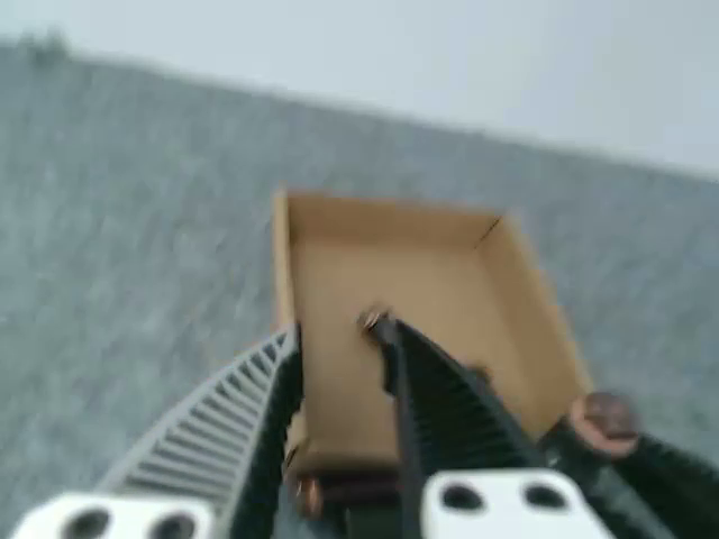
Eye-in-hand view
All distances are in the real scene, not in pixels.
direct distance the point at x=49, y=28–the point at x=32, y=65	4.0 cm
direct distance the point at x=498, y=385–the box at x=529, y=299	5.2 cm
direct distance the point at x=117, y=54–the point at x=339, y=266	24.3 cm
